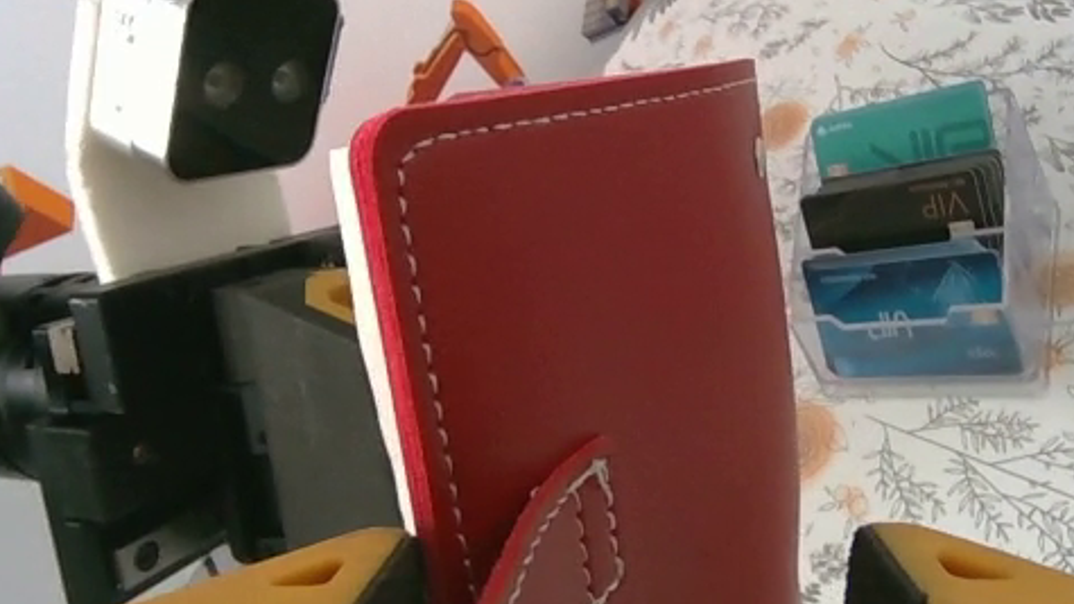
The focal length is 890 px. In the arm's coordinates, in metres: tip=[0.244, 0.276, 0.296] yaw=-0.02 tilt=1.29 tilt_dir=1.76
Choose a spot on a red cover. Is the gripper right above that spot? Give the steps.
Red cover: pixel (573, 247)
Spot straight below the gripper: below the image
Gap right in the image ≈ 0.003 m
Gap up in the image ≈ 0.032 m
Image right, in the arm's axes = (cos(yaw), sin(yaw)) = (cos(-0.02), sin(-0.02)) = (1.000, -0.020)
Image up, in the arm's axes = (-sin(yaw), cos(yaw)) = (0.020, 1.000)
Move = gap right × image right + gap up × image up = 0.003 × (1.000, -0.020) + 0.032 × (0.020, 1.000) = (0.004, 0.032) m
New position = tip + move = (0.244, 0.276) + (0.004, 0.032) = (0.248, 0.308) m
Length of the move = √(0.004² + 0.032²) = 0.032 m
Lined up (within 0.02 m)? 0.032 ≥ 0.02, so no
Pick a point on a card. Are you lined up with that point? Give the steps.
Card: pixel (943, 123)
Spot straight below the gripper: below the image
Gap right in the image ≈ 0.014 m
Gap up in the image ≈ 0.277 m
Image right, in the arm's axes = (cos(yaw), sin(yaw)) = (cos(-0.02), sin(-0.02)) = (1.000, -0.020)
Image up, in the arm's axes = (-sin(yaw), cos(yaw)) = (0.020, 1.000)
Move = gap right × image right + gap up × image up = 0.014 × (1.000, -0.020) + 0.277 × (0.020, 1.000) = (0.020, 0.277) m
New position = tip + move = (0.244, 0.276) + (0.020, 0.277) = (0.264, 0.553) m
Length of the move = √(0.020² + 0.277²) = 0.278 m
Lined up (within 0.02 m)? 0.278 ≥ 0.02, so no
